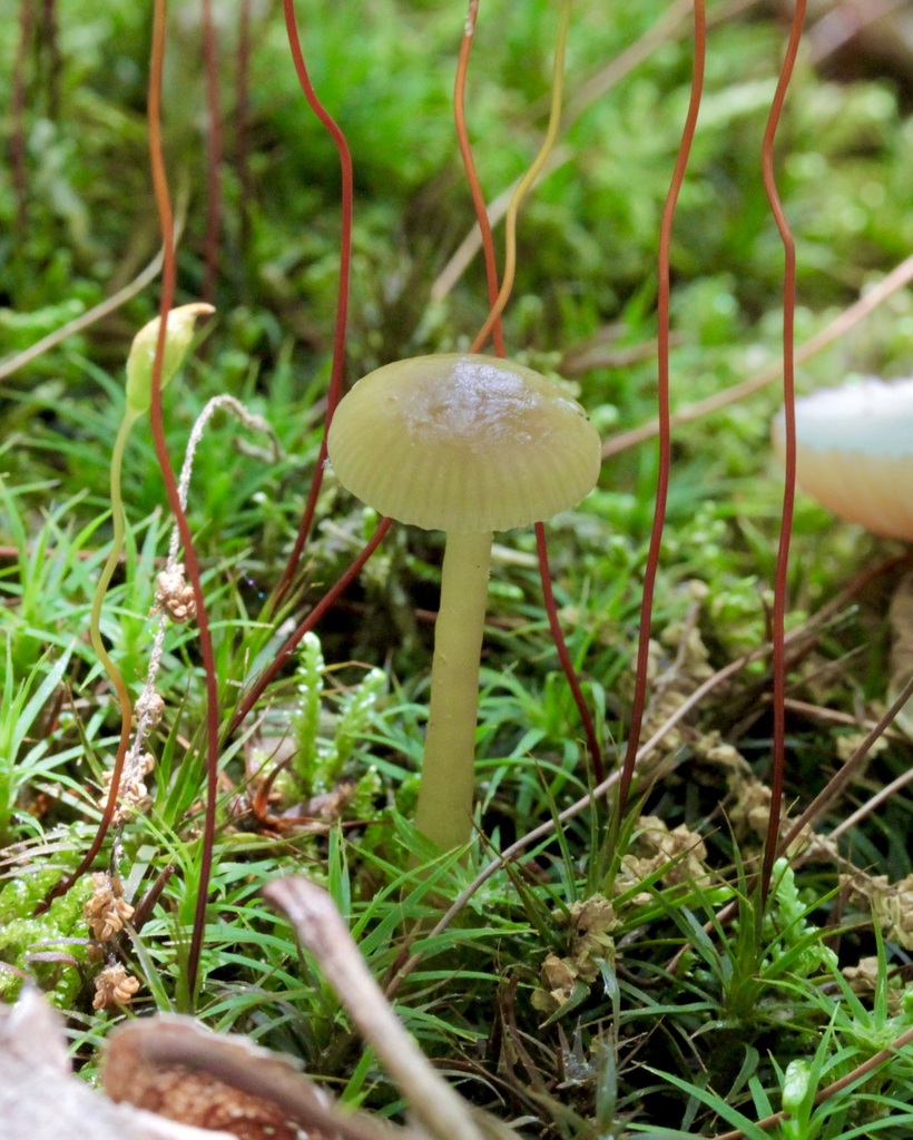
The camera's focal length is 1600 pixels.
Can you estimate how wide the mushroom at x=468, y=493 actually is, in inches?
0.6 inches
Before I go further, how long is the mushroom at x=468, y=493, in inches?
1.3 inches
Next, the distance between the curved red stem at x=568, y=657 and the mushroom stem at x=453, y=691. [inches]
0.4 inches
